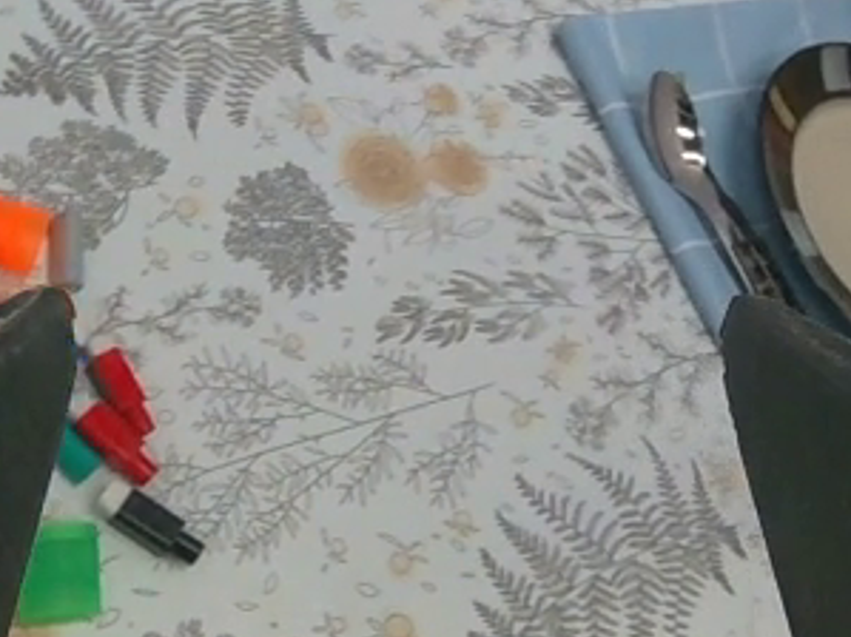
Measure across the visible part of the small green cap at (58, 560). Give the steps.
Actual span ≈ 3.2 cm
Edges: (58, 521), (58, 621)
Span in the image = 621 - 521 = 100 px
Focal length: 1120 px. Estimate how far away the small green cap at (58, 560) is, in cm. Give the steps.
Depth = focal length × actual span / span in the image = 1120 × 3.2 / 100 = 35.8 cm
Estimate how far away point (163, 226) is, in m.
0.459
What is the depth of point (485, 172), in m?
0.545
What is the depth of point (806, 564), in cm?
12.0
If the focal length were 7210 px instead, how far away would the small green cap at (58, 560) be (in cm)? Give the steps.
Depth = focal length × actual span / span in the image = 7210 × 3.2 / 100 = 230.7 cm
